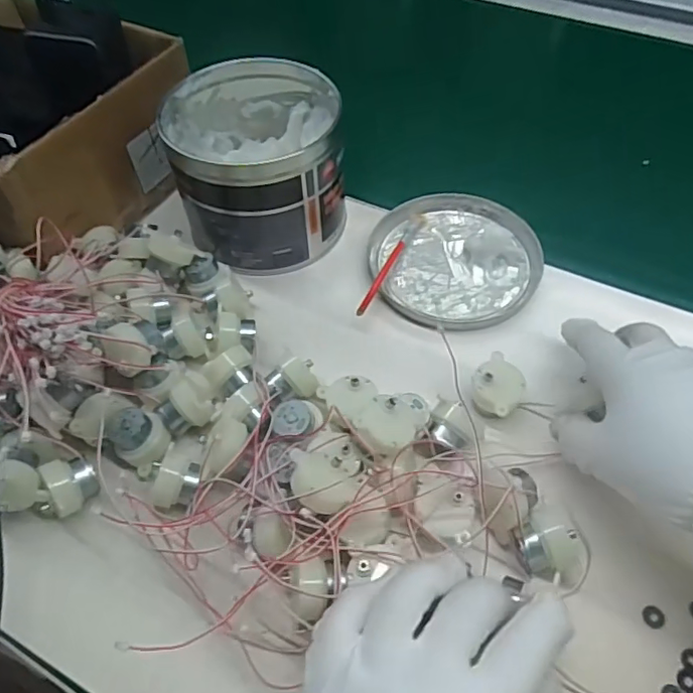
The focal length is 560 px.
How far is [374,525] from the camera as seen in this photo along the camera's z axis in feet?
0.985

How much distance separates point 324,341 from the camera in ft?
1.309

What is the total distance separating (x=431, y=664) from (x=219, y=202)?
31.6 centimetres

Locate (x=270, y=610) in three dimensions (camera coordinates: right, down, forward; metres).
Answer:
(-0.041, 0.142, 0.302)

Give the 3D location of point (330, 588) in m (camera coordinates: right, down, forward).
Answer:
(-0.008, 0.120, 0.278)

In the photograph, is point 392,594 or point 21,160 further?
point 21,160

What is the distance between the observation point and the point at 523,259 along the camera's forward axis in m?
0.436

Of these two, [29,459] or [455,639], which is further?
[29,459]

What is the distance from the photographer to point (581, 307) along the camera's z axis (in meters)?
0.427

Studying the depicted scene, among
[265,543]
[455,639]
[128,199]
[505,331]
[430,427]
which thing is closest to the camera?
[455,639]

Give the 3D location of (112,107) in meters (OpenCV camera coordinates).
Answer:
(-0.167, -0.170, 0.401)

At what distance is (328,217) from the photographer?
0.430 meters

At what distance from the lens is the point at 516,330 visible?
0.406m

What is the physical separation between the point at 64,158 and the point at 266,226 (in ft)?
0.473

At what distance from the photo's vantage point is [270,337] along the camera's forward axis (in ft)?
1.302

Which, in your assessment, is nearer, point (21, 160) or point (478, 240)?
point (21, 160)

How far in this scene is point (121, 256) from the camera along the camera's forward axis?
1.351ft

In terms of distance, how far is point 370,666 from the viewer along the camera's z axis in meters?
0.234

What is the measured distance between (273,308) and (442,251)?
0.142m

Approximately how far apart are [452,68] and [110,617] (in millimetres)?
1031

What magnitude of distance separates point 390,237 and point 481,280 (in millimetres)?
81

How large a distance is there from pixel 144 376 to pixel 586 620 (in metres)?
0.290

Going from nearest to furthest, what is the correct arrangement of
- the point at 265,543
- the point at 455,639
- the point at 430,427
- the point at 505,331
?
the point at 455,639 → the point at 265,543 → the point at 430,427 → the point at 505,331
